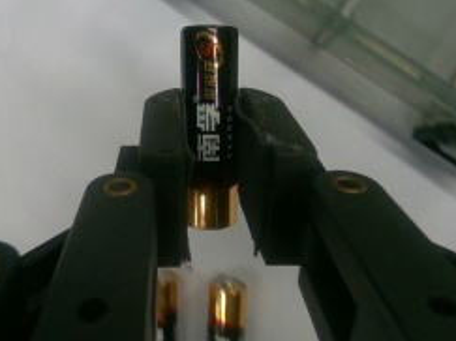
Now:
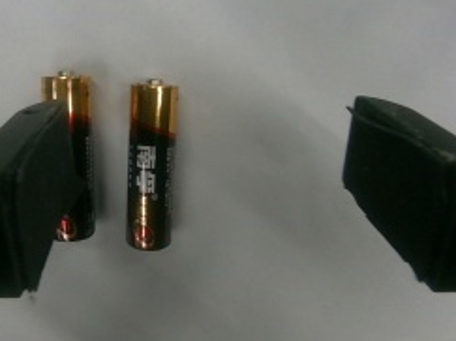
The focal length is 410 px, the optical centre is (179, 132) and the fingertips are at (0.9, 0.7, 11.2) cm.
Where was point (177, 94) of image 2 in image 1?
[246, 294]
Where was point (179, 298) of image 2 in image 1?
out of view
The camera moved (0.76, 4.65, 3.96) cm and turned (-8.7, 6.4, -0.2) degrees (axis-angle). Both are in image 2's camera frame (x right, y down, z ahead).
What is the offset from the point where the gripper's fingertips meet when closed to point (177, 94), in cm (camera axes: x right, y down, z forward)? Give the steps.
Same point in image 1: (246, 294)
Lens distortion: small
With the camera's turn undone = (246, 294) rotated by (8.7, -6.4, 0.2) degrees = (197, 224)
Shift in y = 224 - 94 = 130 px
Pixels from centre = 224 - 132 = 92 px
Depth = (focal length * move down - pixels from centre * move ahead) / shift = (410 * 4.65 - 92 * 3.96) / 130 = (1906.5 - 364.32) / 130 = 1542.18 / 130 = 11.9 cm
Right of the camera = (x - centre x) * depth / focal length = (177 - 179) * 11.9 / 410 = -0.1 cm
Down from the camera = (y - centre y) * depth / focal length = (94 - 132) * 11.9 / 410 = -1.1 cm
From the fingertips = (right, down, depth) - fingertips = (-0.1, -1.1, 11.9) - (0.9, 0.7, 11.2) = (-1.0, -1.8, 0.7) cm
Between the fingers? maybe
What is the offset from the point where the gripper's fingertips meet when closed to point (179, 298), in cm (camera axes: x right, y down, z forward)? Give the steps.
Same point in image 1: out of view, so can't triangulate
Depth by eye ≈ 13.7 cm
Right of the camera = (x - centre x) * depth / focal length = (179 - 179) * 13.7 / 410 = 0.0 cm
Down from the camera = (y - centre y) * depth / focal length = (298 - 132) * 13.7 / 410 = 5.5 cm
From the fingertips = (right, down, depth) - fingertips = (0.0, 5.5, 13.7) - (0.9, 0.7, 11.2) = (-0.9, 4.8, 2.5) cm
Between the fingers? no
